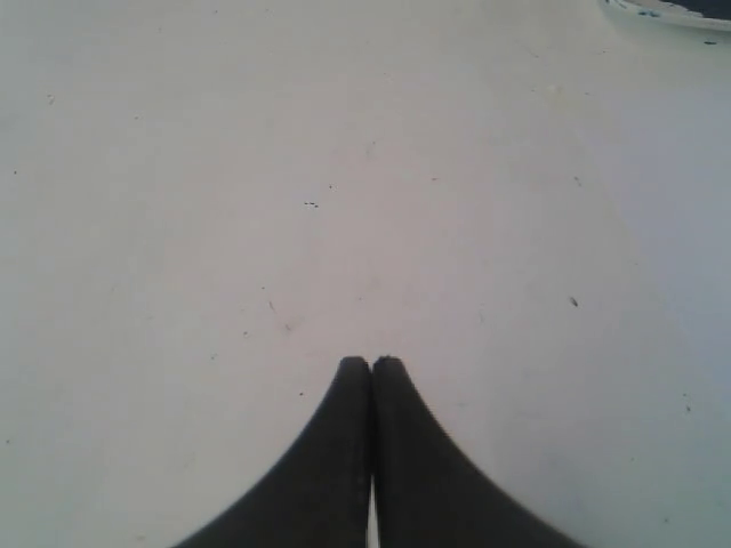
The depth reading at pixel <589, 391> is 22 centimeters.
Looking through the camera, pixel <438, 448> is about 8 centimeters away.
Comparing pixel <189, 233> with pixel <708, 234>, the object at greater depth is pixel <189, 233>.
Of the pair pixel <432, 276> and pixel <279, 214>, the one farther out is pixel <279, 214>.
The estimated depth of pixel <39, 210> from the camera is 35 centimeters.
